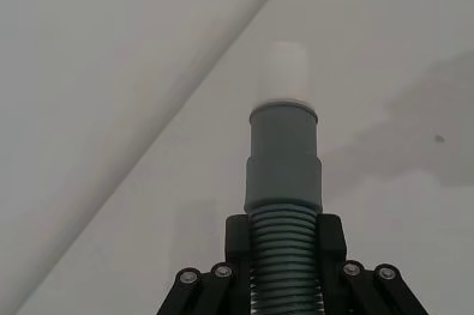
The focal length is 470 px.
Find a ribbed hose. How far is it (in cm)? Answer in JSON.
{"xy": [285, 277], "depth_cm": 14.5}
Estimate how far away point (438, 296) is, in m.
0.21
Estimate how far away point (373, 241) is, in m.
0.23
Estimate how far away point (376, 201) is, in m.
0.24
